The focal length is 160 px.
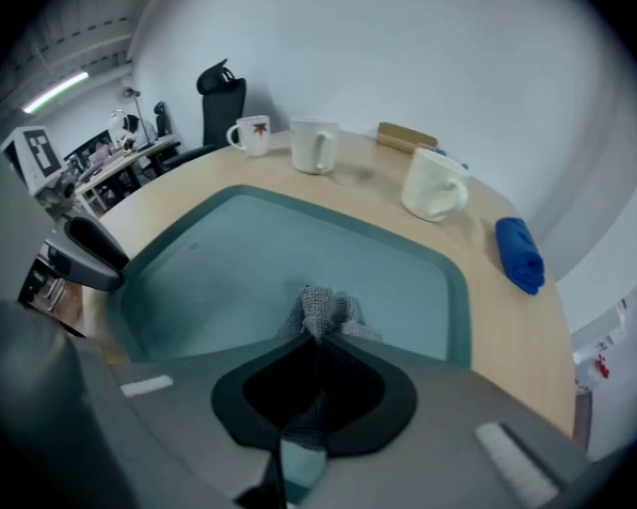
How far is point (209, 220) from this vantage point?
19.3 cm

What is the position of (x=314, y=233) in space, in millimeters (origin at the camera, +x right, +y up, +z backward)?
(-5, 25, -187)

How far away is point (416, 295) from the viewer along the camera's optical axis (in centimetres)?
14.1

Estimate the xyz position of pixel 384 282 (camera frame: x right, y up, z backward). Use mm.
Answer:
(65, -27, -149)

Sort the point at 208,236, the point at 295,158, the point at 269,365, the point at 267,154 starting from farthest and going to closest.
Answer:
the point at 267,154
the point at 295,158
the point at 208,236
the point at 269,365

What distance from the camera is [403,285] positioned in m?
0.148

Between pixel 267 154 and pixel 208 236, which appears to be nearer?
pixel 208 236

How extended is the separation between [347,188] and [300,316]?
22.9 centimetres

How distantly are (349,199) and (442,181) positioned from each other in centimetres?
13.6

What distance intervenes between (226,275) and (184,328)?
0.061 m

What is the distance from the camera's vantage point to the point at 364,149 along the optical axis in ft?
1.501

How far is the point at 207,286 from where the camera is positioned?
0.440 ft

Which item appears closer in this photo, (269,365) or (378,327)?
(269,365)

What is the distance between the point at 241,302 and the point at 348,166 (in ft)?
1.135

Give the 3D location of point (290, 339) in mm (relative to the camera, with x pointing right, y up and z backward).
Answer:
(-18, -55, -95)

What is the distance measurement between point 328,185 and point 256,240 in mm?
166

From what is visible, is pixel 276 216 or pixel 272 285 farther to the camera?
pixel 276 216

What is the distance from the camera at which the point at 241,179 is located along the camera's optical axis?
0.896ft

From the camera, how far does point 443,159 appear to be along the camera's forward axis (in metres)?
0.189

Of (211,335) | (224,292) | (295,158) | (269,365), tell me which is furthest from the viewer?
(295,158)

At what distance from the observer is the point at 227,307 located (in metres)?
0.124

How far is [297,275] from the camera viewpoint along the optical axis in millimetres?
149

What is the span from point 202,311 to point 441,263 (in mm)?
254
